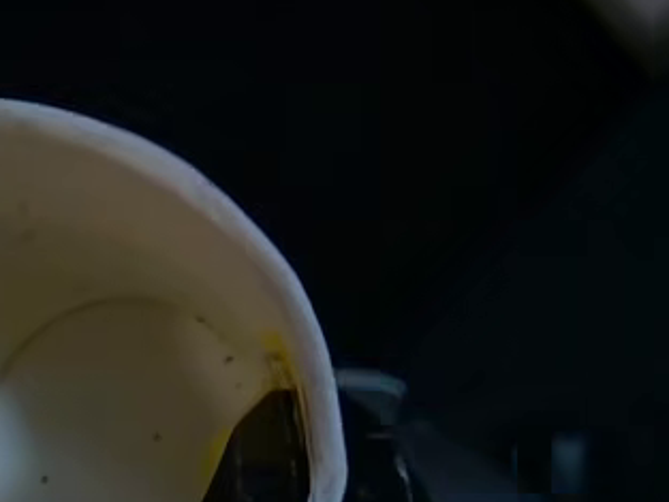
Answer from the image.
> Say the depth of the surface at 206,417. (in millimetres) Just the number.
137
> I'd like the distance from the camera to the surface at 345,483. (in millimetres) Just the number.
77
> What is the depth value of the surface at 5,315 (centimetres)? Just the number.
13.5
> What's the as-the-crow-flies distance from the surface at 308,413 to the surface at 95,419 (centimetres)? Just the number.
7.3
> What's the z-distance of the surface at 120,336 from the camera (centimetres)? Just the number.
14.1
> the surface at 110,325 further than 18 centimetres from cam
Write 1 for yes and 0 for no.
0
